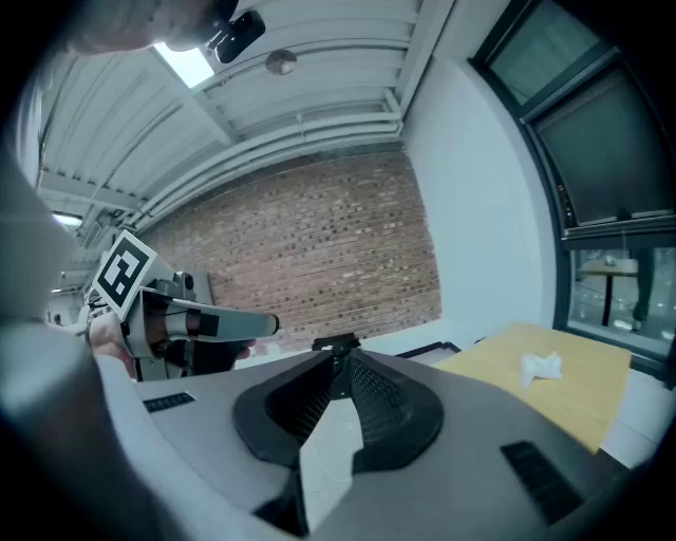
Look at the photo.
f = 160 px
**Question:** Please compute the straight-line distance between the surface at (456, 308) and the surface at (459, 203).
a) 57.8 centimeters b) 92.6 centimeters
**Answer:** b) 92.6 centimeters

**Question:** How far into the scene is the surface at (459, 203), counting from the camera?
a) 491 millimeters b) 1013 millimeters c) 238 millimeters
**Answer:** b) 1013 millimeters

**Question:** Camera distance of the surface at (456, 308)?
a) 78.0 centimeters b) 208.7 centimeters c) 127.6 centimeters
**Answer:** c) 127.6 centimeters

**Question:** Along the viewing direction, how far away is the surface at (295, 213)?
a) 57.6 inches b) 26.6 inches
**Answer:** a) 57.6 inches

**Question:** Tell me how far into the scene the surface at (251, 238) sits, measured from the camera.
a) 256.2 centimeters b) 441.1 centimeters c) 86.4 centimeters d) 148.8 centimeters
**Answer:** d) 148.8 centimeters

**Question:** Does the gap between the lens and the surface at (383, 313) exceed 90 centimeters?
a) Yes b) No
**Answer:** a) Yes

